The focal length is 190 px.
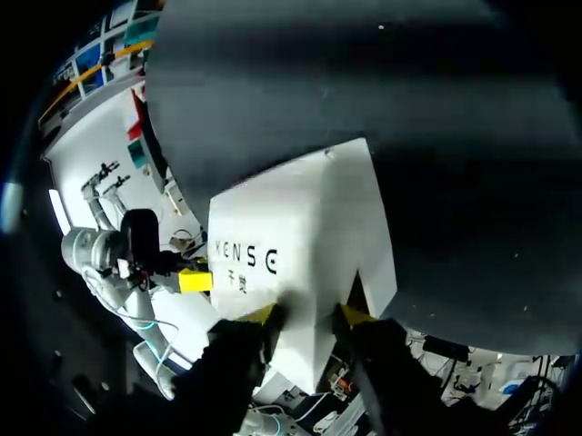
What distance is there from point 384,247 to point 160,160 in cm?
133.0

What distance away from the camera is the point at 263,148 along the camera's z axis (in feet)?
0.565

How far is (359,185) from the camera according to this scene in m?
0.108

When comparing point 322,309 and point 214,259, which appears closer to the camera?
point 322,309

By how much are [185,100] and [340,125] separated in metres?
0.285

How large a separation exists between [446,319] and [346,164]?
176 millimetres

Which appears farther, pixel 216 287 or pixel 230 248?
pixel 216 287

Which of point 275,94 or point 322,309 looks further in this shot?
point 275,94

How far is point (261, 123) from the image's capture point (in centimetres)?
15.1

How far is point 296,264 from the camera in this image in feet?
0.314

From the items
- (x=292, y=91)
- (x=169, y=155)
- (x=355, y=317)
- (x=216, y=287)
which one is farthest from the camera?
(x=169, y=155)

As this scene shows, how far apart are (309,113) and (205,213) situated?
1.556 feet

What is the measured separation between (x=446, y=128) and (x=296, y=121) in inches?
4.14

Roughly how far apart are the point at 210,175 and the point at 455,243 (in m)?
0.357

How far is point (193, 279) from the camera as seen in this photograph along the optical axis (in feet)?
0.633

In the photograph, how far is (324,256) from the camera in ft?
0.302

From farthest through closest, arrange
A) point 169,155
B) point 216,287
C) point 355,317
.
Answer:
point 169,155 > point 216,287 > point 355,317

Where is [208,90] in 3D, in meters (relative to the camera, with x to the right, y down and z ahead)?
(-0.118, -0.177, 0.164)

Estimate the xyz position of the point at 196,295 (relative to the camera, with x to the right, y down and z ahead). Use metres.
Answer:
(-1.864, 1.090, 2.805)

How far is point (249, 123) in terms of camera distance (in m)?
0.161

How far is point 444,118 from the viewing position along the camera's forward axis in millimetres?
64

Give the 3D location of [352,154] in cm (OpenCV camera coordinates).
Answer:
(2.8, -4.6, 10.4)

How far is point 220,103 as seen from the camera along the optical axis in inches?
6.58
